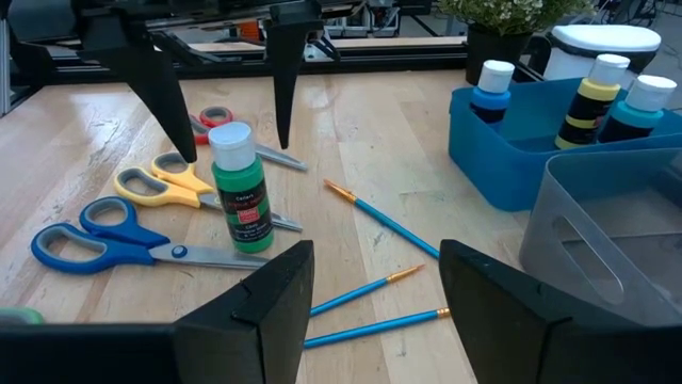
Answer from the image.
In terms of the image's left and right, which way does the yellow-handled scissors go to reach the blue paint bottle near column 488, row 105?
Answer: right
To reach the blue paint bottle near column 488, row 105, does the green paint bottle near column 238, row 164 need to go left or right, judging by the image?
Answer: right
To sit in the horizontal centre of the image, should the blue bin near column 501, row 159 move right or left?
Answer: left
Looking at the frame, which way is the blue paint bottle near column 488, row 105 from the green paint bottle near column 238, row 164, up or down?
Answer: up
Does the green paint bottle near column 238, row 164 measure under 7 cm across?
Answer: Yes.
The yellow-handled scissors is the goal: which vertical direction on screen gets the blue paint bottle near column 488, row 105 there?
Answer: down
